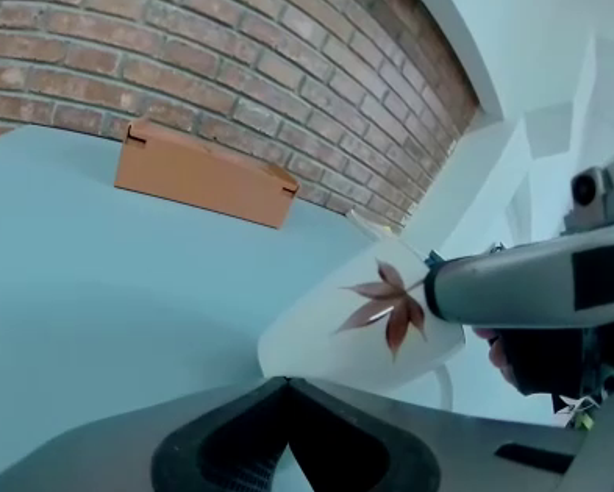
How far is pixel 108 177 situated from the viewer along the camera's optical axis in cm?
24.0

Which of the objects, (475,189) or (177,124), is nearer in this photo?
(177,124)

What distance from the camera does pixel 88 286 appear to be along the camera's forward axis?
0.115 metres

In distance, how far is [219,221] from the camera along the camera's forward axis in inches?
11.53

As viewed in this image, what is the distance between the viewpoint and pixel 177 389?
0.326 feet

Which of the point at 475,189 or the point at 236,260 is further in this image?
the point at 475,189

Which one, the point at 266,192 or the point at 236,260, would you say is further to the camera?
the point at 266,192

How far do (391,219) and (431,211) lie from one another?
0.582 ft

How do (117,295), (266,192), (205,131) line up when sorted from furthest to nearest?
(205,131), (266,192), (117,295)

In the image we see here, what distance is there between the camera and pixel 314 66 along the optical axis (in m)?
0.482

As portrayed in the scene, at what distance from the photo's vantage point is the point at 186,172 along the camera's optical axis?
261mm

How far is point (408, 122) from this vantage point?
699 millimetres

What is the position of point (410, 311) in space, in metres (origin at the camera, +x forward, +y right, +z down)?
(0.112, 0.052, 0.032)

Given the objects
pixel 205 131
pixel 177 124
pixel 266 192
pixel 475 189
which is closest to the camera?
pixel 266 192

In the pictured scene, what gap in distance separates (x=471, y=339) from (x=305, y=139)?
58.7 centimetres

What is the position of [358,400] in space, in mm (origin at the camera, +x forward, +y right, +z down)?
(80, 21, 59)

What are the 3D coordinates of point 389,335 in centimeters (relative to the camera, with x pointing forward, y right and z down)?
(11.0, 4.2, 4.3)

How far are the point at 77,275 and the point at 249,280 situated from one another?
0.473 ft

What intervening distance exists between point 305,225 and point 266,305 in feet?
0.924

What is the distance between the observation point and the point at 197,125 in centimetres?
43.6

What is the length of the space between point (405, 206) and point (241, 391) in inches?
38.39

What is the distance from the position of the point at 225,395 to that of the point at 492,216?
1275 millimetres

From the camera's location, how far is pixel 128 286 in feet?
0.445
